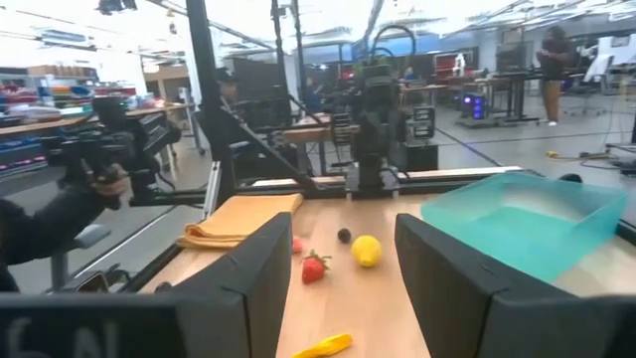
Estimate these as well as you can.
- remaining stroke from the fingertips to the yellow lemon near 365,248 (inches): 11.8
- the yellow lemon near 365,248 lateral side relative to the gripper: right
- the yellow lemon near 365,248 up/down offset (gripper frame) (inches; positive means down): 8.0
